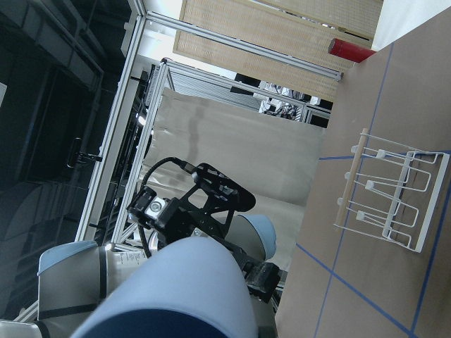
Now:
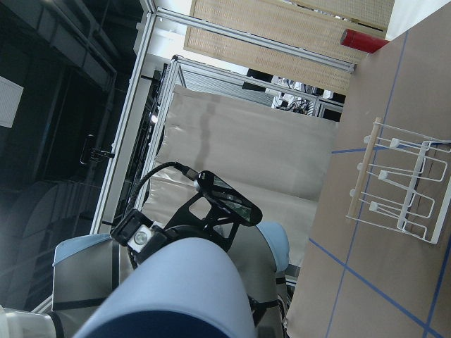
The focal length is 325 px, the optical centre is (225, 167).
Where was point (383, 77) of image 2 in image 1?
[370, 86]
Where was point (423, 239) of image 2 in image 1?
[408, 247]
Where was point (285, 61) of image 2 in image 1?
[273, 67]
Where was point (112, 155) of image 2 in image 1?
[100, 159]
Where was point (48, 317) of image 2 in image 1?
[35, 326]
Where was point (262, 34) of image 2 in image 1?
[251, 41]
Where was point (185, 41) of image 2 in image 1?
[175, 45]
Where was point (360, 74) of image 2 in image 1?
[347, 82]
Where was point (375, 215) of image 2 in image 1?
[362, 224]
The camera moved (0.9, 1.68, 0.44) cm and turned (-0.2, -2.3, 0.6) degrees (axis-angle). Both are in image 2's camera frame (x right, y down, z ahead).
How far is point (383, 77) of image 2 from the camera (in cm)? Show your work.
Same point in image 1: (370, 86)
Lens distortion: small
Without the rotation = (370, 86) rotated by (0.2, 2.3, -0.6) degrees = (385, 82)
Parallax in y = 82 − 77 = 5 px, too small to triangulate
Estimated depth ≈ 114.8 cm
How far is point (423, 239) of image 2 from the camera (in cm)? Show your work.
Same point in image 1: (408, 247)
Lens distortion: small
Without the rotation = (408, 247) rotated by (0.2, 2.3, -0.6) degrees = (426, 246)
Parallax in y = 246 − 239 = 7 px, too small to triangulate
Estimated depth ≈ 73.1 cm
